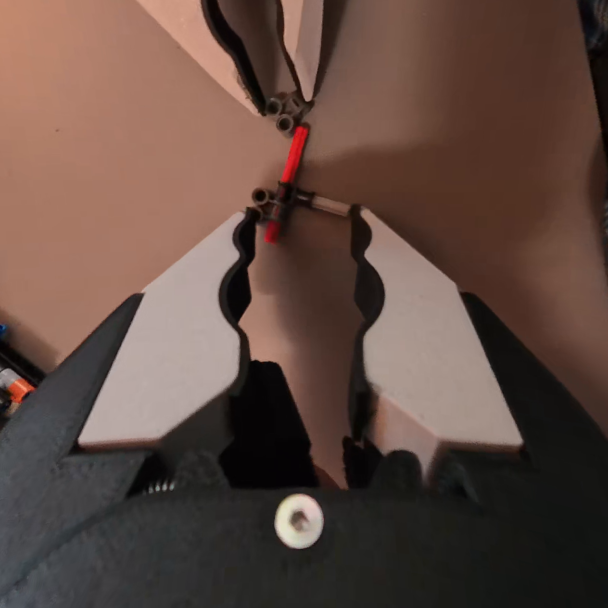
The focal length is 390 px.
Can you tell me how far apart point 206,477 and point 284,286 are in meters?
0.109

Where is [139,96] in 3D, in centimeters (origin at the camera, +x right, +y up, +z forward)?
(-7.3, 9.3, 16.0)

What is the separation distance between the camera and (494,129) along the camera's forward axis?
0.136 m

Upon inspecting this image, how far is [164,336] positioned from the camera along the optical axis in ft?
0.271

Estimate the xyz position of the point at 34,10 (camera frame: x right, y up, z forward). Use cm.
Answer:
(-12.5, 13.6, 16.1)

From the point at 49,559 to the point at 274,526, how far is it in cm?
2.7

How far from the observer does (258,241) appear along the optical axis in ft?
0.533

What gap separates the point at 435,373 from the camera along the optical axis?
7.6 cm

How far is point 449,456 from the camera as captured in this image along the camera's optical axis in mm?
65

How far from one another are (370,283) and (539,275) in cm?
8.3

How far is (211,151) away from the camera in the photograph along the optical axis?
0.520ft

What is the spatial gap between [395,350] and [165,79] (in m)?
0.153

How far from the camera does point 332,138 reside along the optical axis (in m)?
0.148

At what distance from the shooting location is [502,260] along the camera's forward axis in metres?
0.145

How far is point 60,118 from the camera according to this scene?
169 millimetres

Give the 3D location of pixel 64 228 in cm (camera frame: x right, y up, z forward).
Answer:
(-11.4, 3.8, 18.0)

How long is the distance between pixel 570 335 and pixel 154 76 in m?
0.198
